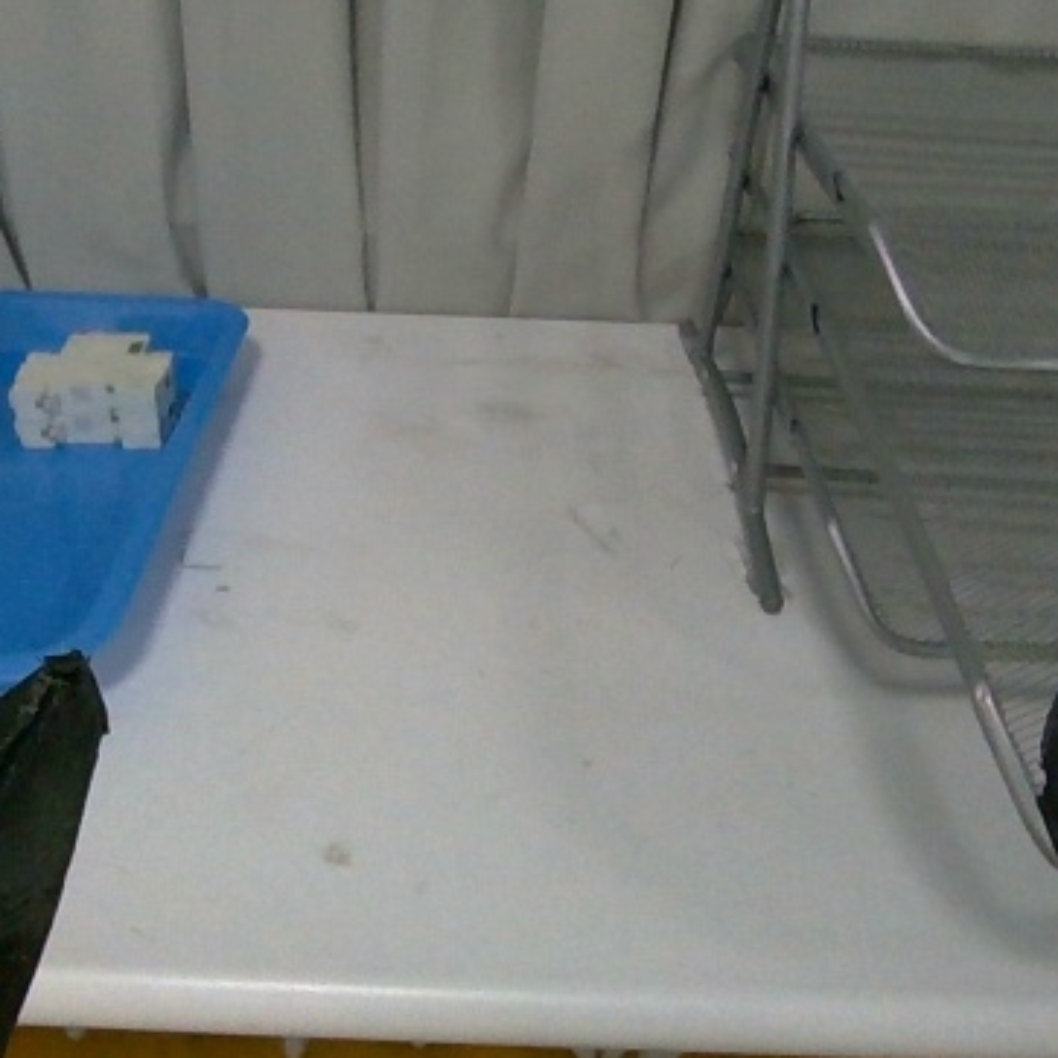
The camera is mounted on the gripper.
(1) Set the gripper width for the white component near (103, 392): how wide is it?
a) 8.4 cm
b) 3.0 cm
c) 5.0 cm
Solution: a)
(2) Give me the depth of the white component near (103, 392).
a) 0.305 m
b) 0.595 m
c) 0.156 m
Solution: b)
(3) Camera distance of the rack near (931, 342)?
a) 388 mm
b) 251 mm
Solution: a)
